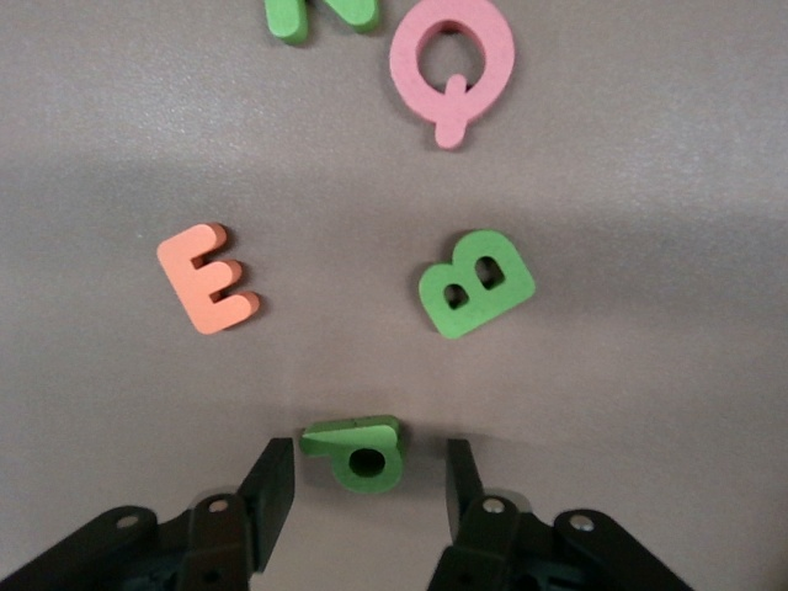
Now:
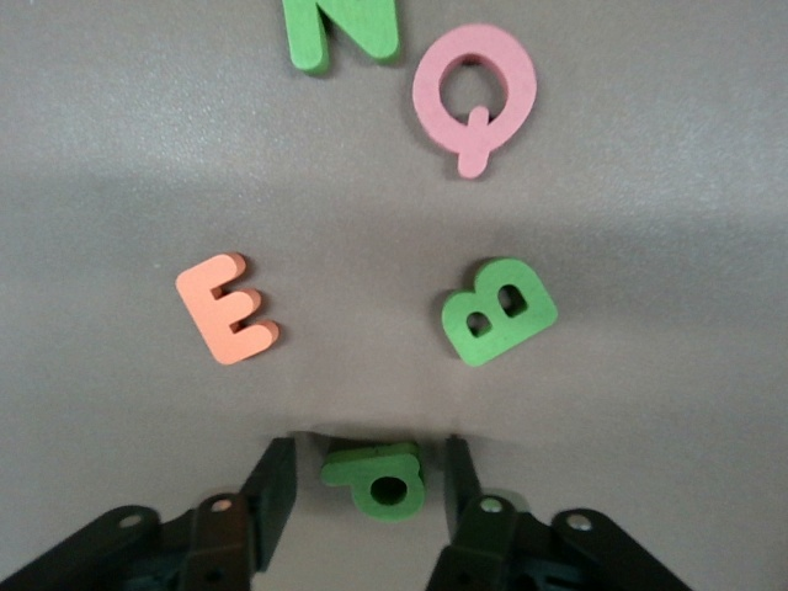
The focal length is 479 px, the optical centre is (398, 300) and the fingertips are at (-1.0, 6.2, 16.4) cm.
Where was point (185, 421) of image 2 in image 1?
[169, 391]
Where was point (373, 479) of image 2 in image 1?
[352, 450]
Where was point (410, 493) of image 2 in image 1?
[388, 465]
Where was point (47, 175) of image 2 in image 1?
[31, 144]
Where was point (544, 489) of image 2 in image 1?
[537, 479]
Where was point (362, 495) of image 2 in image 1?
[341, 467]
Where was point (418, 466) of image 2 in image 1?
[395, 438]
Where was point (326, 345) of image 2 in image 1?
[306, 317]
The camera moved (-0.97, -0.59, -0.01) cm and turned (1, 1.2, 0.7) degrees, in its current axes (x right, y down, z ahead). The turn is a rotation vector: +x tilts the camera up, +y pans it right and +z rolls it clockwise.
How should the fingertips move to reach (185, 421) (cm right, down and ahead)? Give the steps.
Match in image 1: (169, 391)
Lens distortion: small
With the camera's turn undone = (169, 391) rotated by (-1, -1.2, -0.7) degrees = (157, 404)
Disparity in x = 157 − 185 = -28 px
Pixels from centre = 157 − 398 = -241 px
Depth = (focal length × move right − pixels from centre × move ahead) / disparity = (479 × (-0.97) − (-241) × (-0.01)) / (-28) = (-464.63 − 2.41) / (-28) = -467.04 / (-28) = 16.7 cm
Right of the camera = (x − centre x) × depth / focal length = (185 − 398) × 16.7 / 479 = -7.4 cm
Down from the camera = (y − centre y) × depth / focal length = (421 − 300) × 16.7 / 479 = 4.2 cm
From the fingertips = (right, down, depth) − fingertips = (-7.4, 4.2, 16.7) − (-1.0, 6.2, 16.4) = (-6.4, -2.0, 0.3) cm
Would closing now pinch that exact spot? no
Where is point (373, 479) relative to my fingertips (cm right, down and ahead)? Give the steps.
Match in image 1: (352, 450)
Lens distortion: small
With the camera's turn undone = (352, 450) rotated by (-1, -1.2, -0.7) degrees = (343, 460)
Disparity in x = 343 − 373 = -30 px
Pixels from centre = 343 − 398 = -55 px
Depth = (focal length × move right − pixels from centre × move ahead) / disparity = (479 × (-0.97) − (-55) × (-0.01)) / (-30) = (-464.63 − 0.55) / (-30) = -465.18 / (-30) = 15.5 cm
Right of the camera = (x − centre x) × depth / focal length = (373 − 398) × 15.5 / 479 = -0.8 cm
Down from the camera = (y − centre y) × depth / focal length = (479 − 300) × 15.5 / 479 = 5.8 cm
From the fingertips = (right, down, depth) − fingertips = (-0.8, 5.8, 15.5) − (-1.0, 6.2, 16.4) = (0.2, -0.4, -0.9) cm
Would closing now pinch that exact spot? yes
